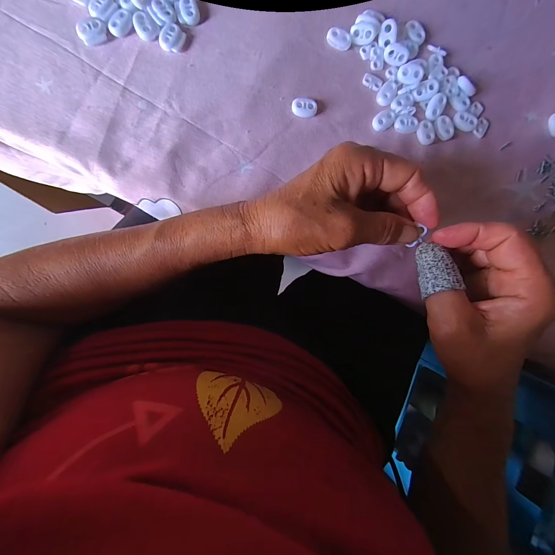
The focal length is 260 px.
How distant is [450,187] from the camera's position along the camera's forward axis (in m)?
0.25

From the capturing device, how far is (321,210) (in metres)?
0.16

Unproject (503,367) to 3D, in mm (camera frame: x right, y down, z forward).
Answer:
(144, 57, 169)

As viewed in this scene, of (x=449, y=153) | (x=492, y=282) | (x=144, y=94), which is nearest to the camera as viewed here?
(x=492, y=282)

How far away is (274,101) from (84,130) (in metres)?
0.16

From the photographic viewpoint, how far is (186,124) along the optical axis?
0.23 meters

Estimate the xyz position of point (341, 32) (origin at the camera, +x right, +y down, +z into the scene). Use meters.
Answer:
(0.057, -0.218, 0.236)

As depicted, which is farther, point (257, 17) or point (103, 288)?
point (257, 17)

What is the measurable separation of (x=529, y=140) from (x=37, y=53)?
44.4 cm

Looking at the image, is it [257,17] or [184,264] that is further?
[257,17]

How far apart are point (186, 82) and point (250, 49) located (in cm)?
6.4

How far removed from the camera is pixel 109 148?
8.69 inches

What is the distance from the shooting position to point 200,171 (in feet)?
0.75

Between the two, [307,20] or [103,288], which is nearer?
[103,288]

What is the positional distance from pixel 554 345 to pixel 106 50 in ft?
1.67

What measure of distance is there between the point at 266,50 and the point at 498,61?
22.7cm

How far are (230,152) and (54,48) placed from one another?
0.16 meters

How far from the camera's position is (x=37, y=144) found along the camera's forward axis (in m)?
0.22

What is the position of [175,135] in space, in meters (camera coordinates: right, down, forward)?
(-0.087, -0.121, 0.226)

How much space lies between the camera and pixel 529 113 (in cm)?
26.4

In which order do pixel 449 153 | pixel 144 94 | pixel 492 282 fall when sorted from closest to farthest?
1. pixel 492 282
2. pixel 144 94
3. pixel 449 153

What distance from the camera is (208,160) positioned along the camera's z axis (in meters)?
0.23

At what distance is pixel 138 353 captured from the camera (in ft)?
0.62
